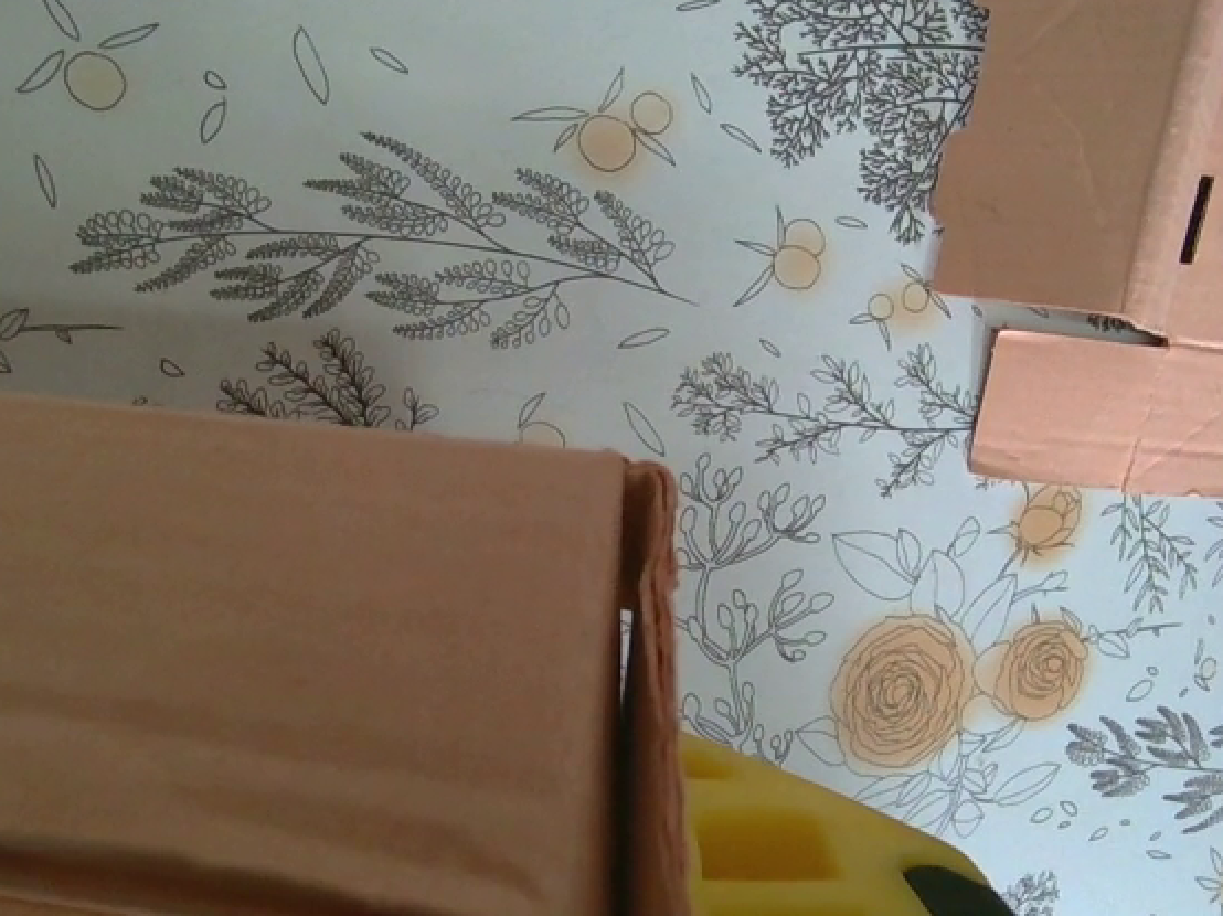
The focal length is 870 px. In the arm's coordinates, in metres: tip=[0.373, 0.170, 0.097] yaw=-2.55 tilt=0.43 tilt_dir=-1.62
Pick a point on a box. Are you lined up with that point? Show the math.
Box: at (1118, 177)
Where the gripper would land: (485, 590)
Offset right in the picture ≈ 0.122 m
Offset up in the picture ≈ 0.079 m
Picture right, in the arm's axes = (cos(yaw), sin(yaw)) = (cos(-2.55), sin(-2.55)) = (-0.830, -0.558)
Picture up, in the arm's axes = (-sin(yaw), cos(yaw)) = (0.558, -0.830)
Move = offset right × picture right + offset up × picture up = 0.122 × (-0.830, -0.558) + 0.079 × (0.558, -0.830) = (-0.057, -0.134) m
Goal = tip + move = (0.373, 0.170) + (-0.057, -0.134) = (0.316, 0.036) m
Distance to move = √((-0.057)² + (-0.134)²) = 0.146 m
Lined up (within 0.02 m)? 0.146 ≥ 0.02, so no
